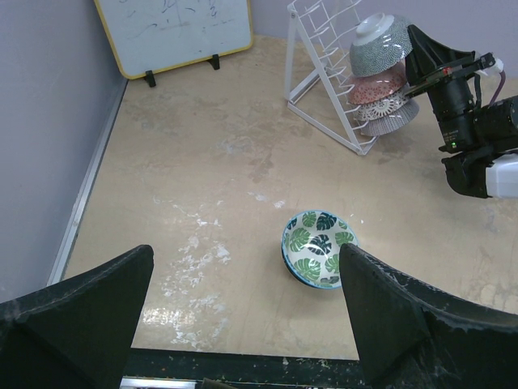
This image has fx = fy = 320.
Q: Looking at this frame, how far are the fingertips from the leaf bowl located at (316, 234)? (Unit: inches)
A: The gap from the gripper tips to the leaf bowl is around 15.2 inches.
